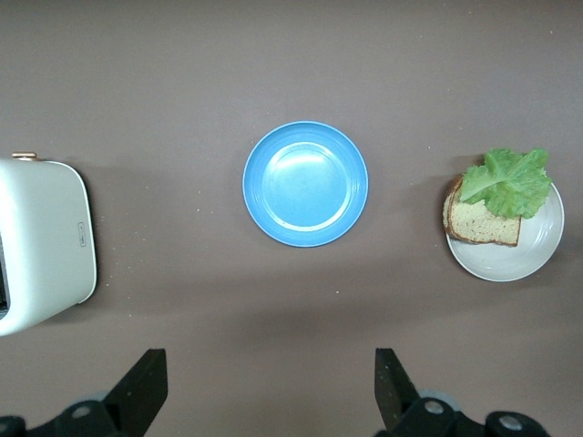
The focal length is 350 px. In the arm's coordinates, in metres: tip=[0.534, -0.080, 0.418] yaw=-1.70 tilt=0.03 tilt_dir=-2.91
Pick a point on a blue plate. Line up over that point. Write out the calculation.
Blue plate: at (304, 175)
Going straight down, the gripper lands at: (285, 229)
Offset right in the image: about 0.033 m
Offset up in the image: about 0.088 m
Image right, in the arm's axes = (cos(yaw), sin(yaw)) = (cos(-1.70), sin(-1.70)) = (-0.129, -0.992)
Image up, in the arm's axes = (-sin(yaw), cos(yaw)) = (0.992, -0.129)
Move = offset right * image right + offset up * image up = 0.033 * (-0.129, -0.992) + 0.088 * (0.992, -0.129) = (0.083, -0.044) m
New position = tip + move = (0.534, -0.080) + (0.083, -0.044) = (0.617, -0.124) m
Distance to move = sqrt(0.083^2 + (-0.044)^2) = 0.094 m
Lined up to begin with (within 0.02 m)? 0.094 >= 0.02, so no
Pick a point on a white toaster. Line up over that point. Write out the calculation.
White toaster: at (47, 249)
Going straight down, the gripper lands at: (285, 229)
Offset right in the image: about -0.309 m
Offset up in the image: about -0.005 m
Image right, in the arm's axes = (cos(yaw), sin(yaw)) = (cos(-1.70), sin(-1.70)) = (-0.129, -0.992)
Image up, in the arm's axes = (-sin(yaw), cos(yaw)) = (0.992, -0.129)
Move = offset right * image right + offset up * image up = -0.309 * (-0.129, -0.992) + (-0.005) * (0.992, -0.129) = (0.035, 0.307) m
New position = tip + move = (0.534, -0.080) + (0.035, 0.307) = (0.569, 0.227) m
Distance to move = sqrt(0.035^2 + 0.307^2) = 0.309 m
Lined up to begin with (within 0.02 m)? 0.309 >= 0.02, so no
